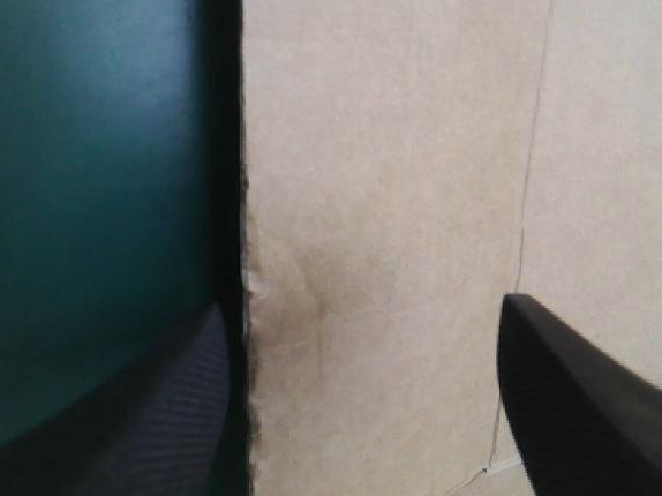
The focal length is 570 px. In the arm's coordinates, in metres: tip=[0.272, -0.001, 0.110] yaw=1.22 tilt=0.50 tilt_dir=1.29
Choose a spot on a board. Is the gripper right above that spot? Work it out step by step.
Board: pixel (397, 115)
Spot straight below the gripper: (310, 286)
Offset right in the image ≈ 0.028 m
Offset up in the image ≈ 0.039 m
Image right, in the arm's axes = (cos(yaw), sin(yaw)) = (cos(1.22), sin(1.22)) = (0.344, 0.939)
Image up, in the arm's axes = (-sin(yaw), cos(yaw)) = (-0.939, 0.344)
Move = offset right × image right + offset up × image up = 0.028 × (0.344, 0.939) + 0.039 × (-0.939, 0.344) = (-0.027, 0.040) m
Goal = tip + move = (0.272, -0.001) + (-0.027, 0.040) = (0.245, 0.039) m
Length of the move = √((-0.027)² + 0.040²) = 0.048 m
Lined up (within 0.02 m)? 0.048 ≥ 0.02, so no
